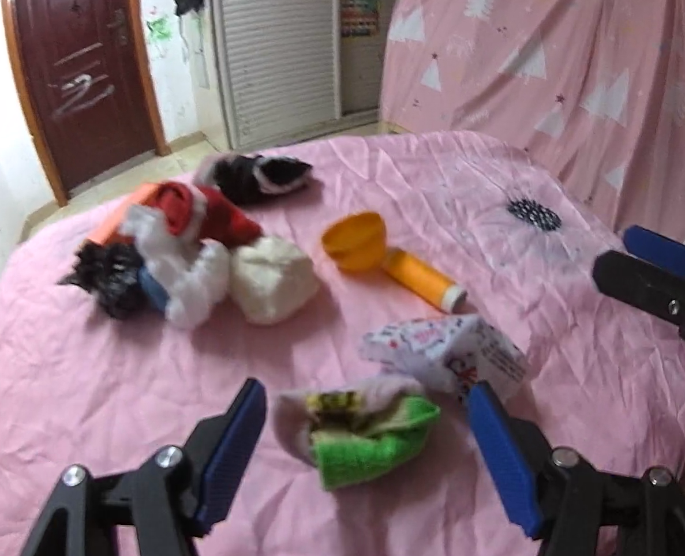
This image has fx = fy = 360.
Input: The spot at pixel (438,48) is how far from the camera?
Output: It's 129.9 cm away.
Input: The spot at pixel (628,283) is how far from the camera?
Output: It's 10.4 cm away.
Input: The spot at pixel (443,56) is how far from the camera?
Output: It's 130.3 cm away.
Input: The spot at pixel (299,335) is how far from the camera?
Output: It's 19.0 cm away.
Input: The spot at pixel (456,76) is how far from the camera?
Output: It's 130.0 cm away.
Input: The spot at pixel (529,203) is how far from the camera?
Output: It's 28.6 cm away.
